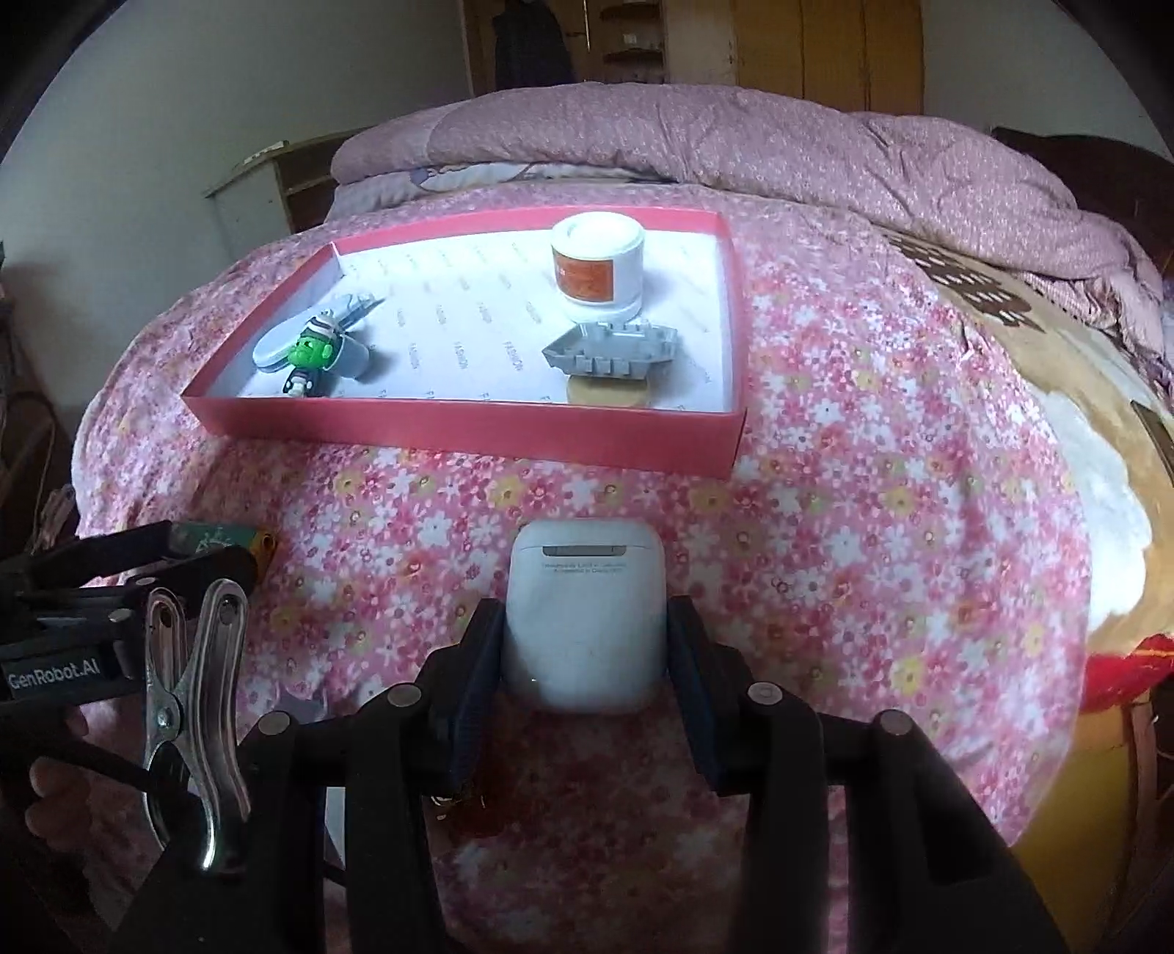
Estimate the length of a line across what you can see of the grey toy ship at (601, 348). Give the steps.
True size ≈ 5.1 cm
Edge pixels: (547, 345), (676, 353)
Size in pixels = sqrt((676 - 547)^2 + (353 - 345)^2) = 129 px
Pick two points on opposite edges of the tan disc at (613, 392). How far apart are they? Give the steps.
True size ≈ 3.1 cm
Edge pixels: (567, 390), (649, 395)
Size in pixels = sqrt((649 - 567)^2 + (395 - 390)^2) = 82 px
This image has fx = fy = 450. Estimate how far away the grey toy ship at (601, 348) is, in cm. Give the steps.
Depth = focal length * true size / size in pixels = 450 * 5.1 / 129 = 17.8 cm
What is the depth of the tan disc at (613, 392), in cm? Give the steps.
Depth = focal length * true size / size in pixels = 450 * 3.1 / 82 = 17.0 cm
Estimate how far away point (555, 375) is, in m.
0.19
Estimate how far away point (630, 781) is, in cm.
9.9
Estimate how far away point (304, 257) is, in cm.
35.7
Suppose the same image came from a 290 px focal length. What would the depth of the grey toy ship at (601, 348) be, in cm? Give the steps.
Depth = focal length * true size / size in pixels = 290 * 5.1 / 129 = 11.5 cm
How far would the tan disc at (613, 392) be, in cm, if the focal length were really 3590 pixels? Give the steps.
Depth = focal length * true size / size in pixels = 3590 * 3.1 / 82 = 135.7 cm
